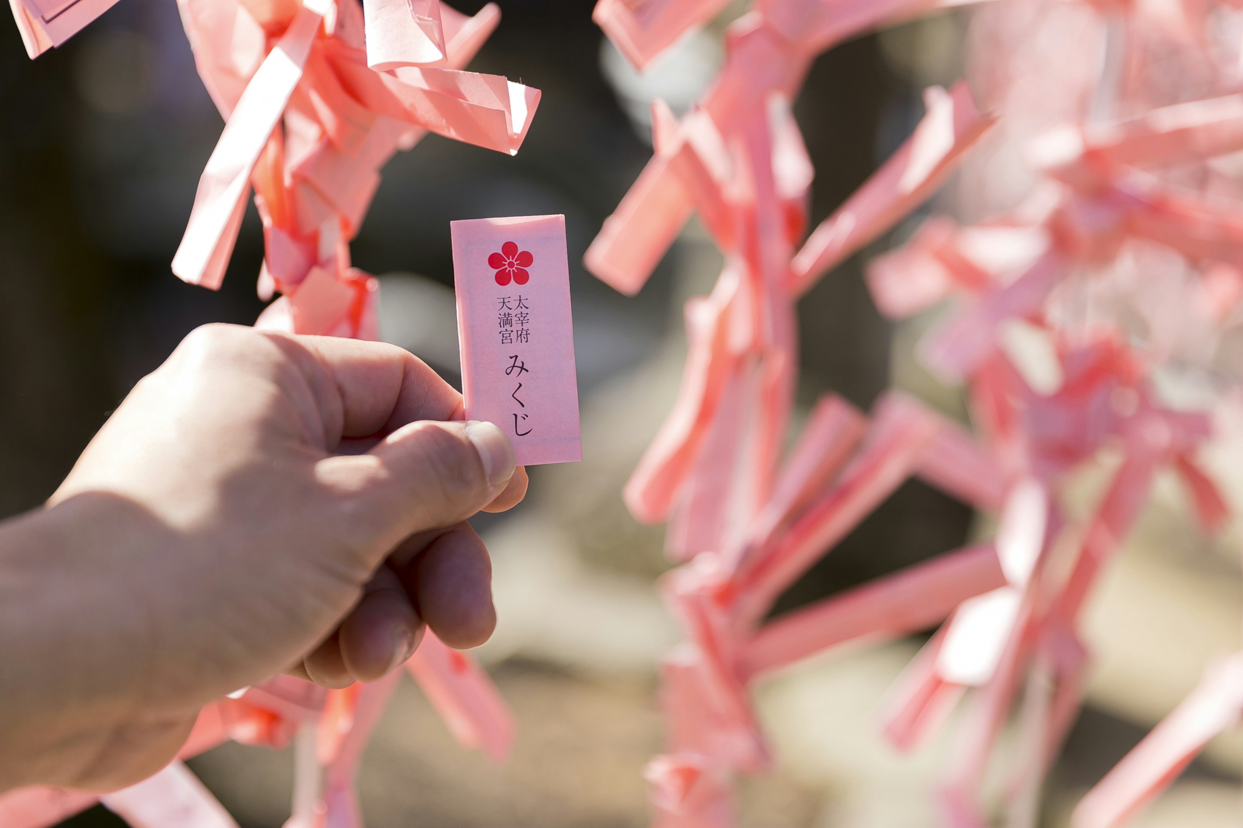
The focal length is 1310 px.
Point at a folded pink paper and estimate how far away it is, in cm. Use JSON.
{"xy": [517, 332], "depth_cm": 36.2}
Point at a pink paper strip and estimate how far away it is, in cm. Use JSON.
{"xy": [878, 608], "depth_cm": 48.4}
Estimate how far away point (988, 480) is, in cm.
55.6
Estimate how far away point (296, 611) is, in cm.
33.0
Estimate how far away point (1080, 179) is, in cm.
51.6
